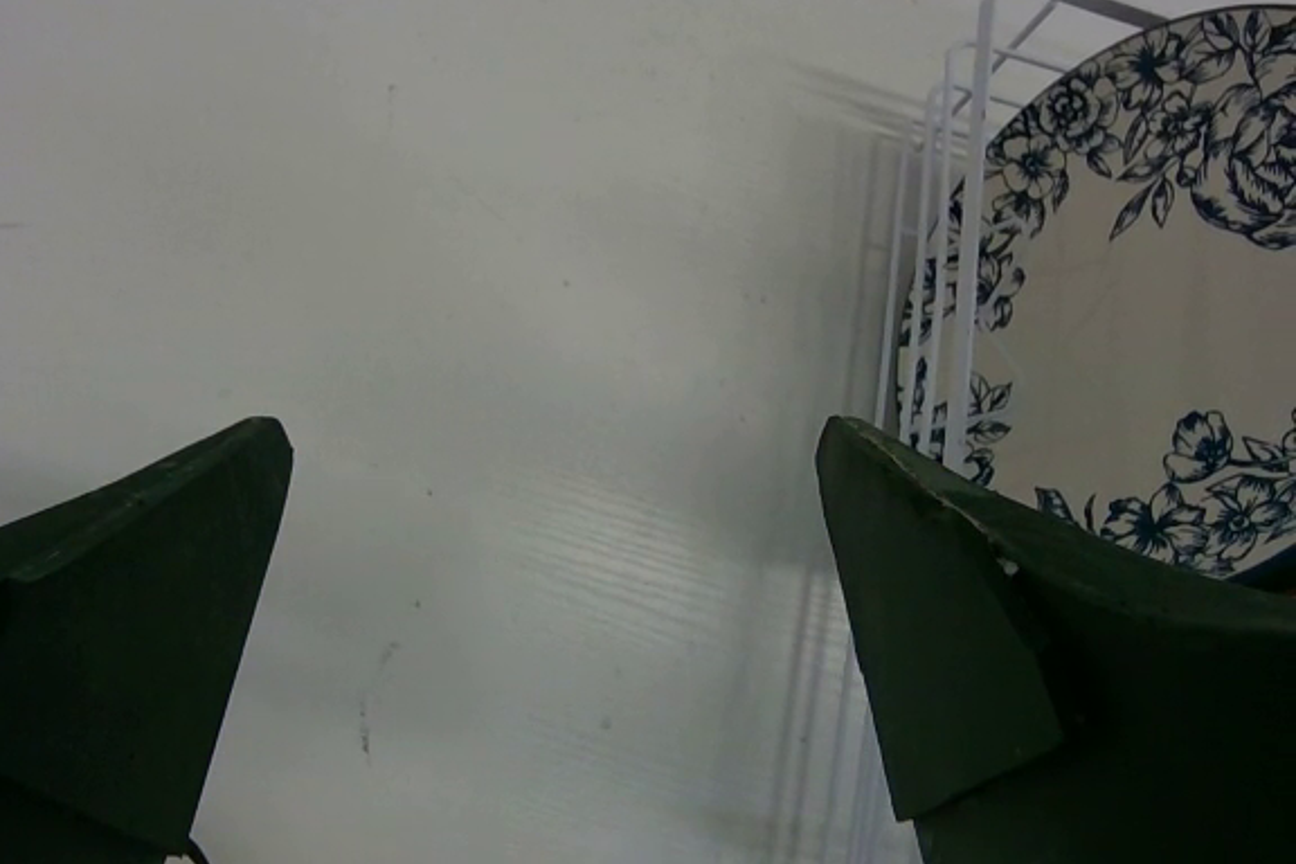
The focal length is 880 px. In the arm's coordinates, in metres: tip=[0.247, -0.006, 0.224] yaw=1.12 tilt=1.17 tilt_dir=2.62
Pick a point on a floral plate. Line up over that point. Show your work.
Floral plate: at (1132, 390)
Spot straight below the gripper: (471, 531)
Offset right in the image ≈ 0.218 m
Offset up in the image ≈ 0.041 m
Image right, in the arm's axes = (cos(yaw), sin(yaw)) = (cos(1.12), sin(1.12)) = (0.436, 0.900)
Image up, in the arm's axes = (-sin(yaw), cos(yaw)) = (-0.900, 0.436)
Move = offset right * image right + offset up * image up = 0.218 * (0.436, 0.900) + 0.041 * (-0.900, 0.436) = (0.058, 0.214) m
New position = tip + move = (0.247, -0.006) + (0.058, 0.214) = (0.305, 0.208) m
Distance to move = sqrt(0.058^2 + 0.214^2) = 0.222 m
Lined up before the move (within 0.02 m)? 0.222 >= 0.02, so no
